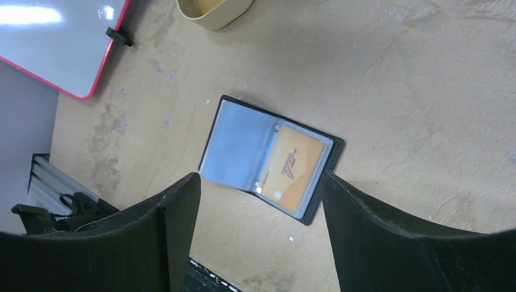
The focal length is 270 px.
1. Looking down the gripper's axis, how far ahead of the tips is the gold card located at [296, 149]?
Roughly 10.2 cm.
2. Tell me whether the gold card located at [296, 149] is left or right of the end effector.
Right.
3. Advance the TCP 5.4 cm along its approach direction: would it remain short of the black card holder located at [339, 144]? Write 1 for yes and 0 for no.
1
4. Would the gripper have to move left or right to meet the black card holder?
Right.
